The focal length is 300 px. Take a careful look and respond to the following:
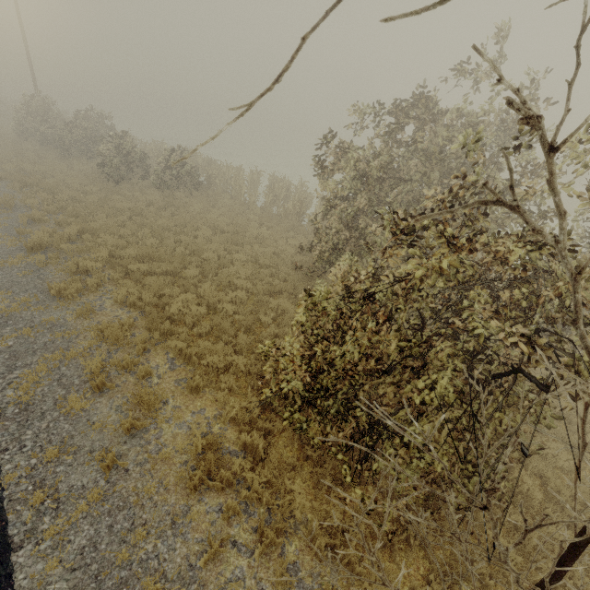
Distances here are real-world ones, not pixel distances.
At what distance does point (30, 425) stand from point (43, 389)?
34.1 inches

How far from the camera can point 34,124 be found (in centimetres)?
2359

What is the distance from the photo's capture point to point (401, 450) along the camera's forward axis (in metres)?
4.13

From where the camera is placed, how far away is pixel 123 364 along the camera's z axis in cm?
684

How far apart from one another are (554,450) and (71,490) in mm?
9630

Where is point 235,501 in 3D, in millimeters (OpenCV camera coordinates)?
(-1009, 3498, 5008)

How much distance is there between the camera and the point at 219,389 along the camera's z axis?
6.94 meters

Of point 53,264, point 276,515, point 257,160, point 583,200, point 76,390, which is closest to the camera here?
point 583,200

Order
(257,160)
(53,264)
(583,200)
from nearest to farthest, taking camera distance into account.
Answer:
(583,200) < (53,264) < (257,160)

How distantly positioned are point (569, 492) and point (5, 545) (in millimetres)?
9390

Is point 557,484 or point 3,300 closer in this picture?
point 557,484

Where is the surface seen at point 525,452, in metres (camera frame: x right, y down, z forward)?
(1.81, 1.24, 2.32)

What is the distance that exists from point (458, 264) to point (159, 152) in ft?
86.3

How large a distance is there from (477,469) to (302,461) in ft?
10.2

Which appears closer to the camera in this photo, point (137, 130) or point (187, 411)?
point (187, 411)

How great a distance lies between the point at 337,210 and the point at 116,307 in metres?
7.40

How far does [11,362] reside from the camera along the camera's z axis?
21.8 ft

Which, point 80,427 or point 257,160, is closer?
point 80,427

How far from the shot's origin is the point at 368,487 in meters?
5.67

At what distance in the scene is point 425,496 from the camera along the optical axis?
5.01 metres

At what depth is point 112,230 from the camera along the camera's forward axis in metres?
12.3
